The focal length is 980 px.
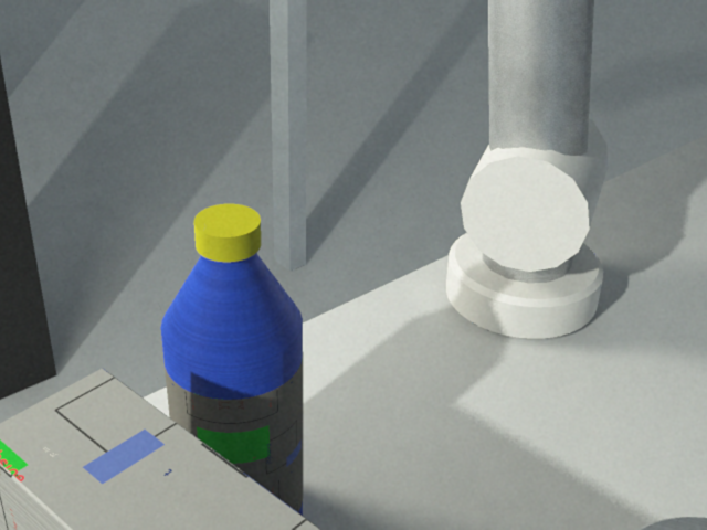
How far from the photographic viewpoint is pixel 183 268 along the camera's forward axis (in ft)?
7.997

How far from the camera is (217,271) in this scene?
445mm

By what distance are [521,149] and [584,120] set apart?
4.8 centimetres

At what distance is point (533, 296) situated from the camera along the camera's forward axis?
0.676 metres

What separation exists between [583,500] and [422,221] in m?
2.117

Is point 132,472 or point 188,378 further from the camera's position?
point 188,378

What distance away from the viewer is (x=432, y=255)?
8.272 feet

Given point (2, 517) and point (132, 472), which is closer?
point (132, 472)

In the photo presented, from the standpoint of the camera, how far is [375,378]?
0.652 meters

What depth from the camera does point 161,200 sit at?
2721mm

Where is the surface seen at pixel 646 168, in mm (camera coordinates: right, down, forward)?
(277, -91, 920)

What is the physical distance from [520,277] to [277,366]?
10.97 inches

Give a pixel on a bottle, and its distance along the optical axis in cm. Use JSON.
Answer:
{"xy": [238, 354], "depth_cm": 44.8}

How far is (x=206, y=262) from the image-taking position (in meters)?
0.447

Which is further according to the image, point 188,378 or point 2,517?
point 188,378

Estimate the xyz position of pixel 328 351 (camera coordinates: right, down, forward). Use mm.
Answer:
(-17, 60, 675)

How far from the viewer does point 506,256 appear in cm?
66.8

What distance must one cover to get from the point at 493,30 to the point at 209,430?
0.313m
